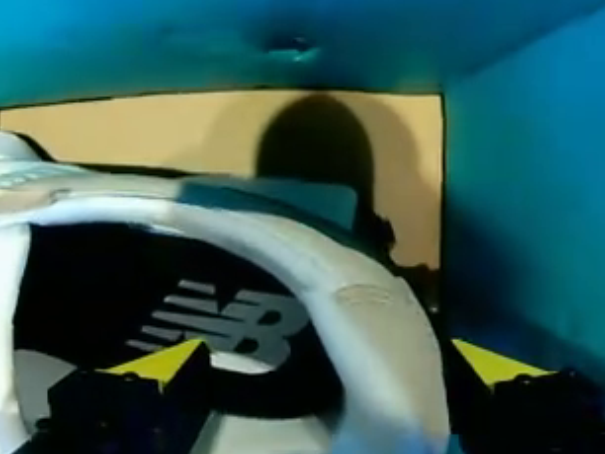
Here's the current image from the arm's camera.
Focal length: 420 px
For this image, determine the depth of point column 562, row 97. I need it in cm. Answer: ~9.1cm
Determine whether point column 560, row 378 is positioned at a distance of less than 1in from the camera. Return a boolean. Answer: false
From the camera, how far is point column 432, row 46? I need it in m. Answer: ~0.112m
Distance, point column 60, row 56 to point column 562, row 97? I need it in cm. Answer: ~14.8cm
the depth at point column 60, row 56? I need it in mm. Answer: ~106mm
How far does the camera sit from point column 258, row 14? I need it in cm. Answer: ~9.1cm
